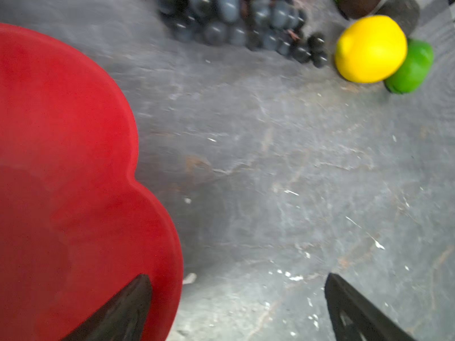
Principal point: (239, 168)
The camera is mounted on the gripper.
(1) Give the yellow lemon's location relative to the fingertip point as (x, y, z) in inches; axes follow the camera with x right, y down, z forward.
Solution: [5.8, -7.2, 4.5]
